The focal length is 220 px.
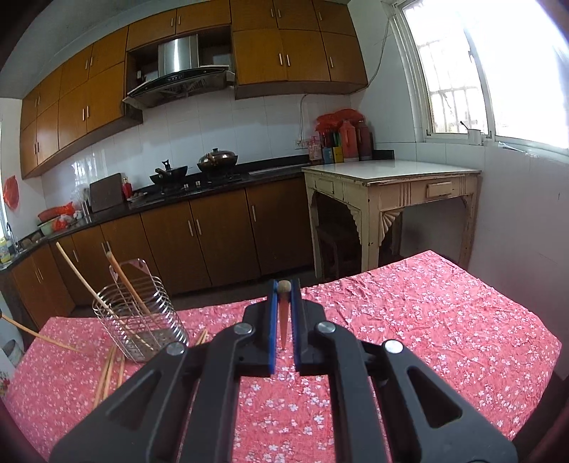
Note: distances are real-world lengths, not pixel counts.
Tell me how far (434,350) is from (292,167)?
1627 millimetres

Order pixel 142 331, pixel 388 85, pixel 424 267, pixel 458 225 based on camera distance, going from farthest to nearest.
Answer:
pixel 388 85 > pixel 458 225 > pixel 424 267 > pixel 142 331

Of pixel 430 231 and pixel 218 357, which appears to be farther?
pixel 430 231

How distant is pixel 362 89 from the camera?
155.2 centimetres

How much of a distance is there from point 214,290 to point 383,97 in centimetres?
196.9

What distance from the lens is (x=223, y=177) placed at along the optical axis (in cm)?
151.8

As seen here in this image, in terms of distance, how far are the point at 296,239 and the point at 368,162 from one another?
0.714m

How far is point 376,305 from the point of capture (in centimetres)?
37.1

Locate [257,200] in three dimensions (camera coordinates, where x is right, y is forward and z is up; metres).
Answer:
(-0.164, 1.361, 0.199)

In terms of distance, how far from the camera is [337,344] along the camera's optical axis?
0.067 m

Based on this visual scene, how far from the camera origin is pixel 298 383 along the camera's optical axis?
0.798 feet

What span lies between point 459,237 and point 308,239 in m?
1.033

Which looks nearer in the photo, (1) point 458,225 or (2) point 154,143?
(1) point 458,225

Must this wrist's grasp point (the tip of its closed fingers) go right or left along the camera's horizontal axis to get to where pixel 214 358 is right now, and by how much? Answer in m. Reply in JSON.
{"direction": "left", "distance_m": 0.024}

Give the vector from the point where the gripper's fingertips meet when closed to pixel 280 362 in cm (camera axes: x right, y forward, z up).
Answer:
(-0.6, 15.4, -15.6)

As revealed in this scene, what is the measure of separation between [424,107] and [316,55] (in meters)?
0.908

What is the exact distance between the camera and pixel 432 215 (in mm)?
1222

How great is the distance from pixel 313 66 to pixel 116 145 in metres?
1.816

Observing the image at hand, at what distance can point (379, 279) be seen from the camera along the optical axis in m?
0.447

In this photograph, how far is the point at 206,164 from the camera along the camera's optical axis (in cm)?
140.4

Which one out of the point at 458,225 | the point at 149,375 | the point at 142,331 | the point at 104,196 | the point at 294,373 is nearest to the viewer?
the point at 149,375

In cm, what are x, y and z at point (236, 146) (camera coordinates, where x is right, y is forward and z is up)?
(-40.1, 172.5, 72.6)

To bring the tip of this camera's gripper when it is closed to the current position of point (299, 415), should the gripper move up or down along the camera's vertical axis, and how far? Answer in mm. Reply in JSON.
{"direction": "down", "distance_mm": 184}

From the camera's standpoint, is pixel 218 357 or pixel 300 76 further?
pixel 300 76

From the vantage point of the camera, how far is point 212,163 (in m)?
1.396

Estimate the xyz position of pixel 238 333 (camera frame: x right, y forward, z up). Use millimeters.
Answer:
(-17, 75, -38)

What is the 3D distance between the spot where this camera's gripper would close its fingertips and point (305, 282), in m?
1.411
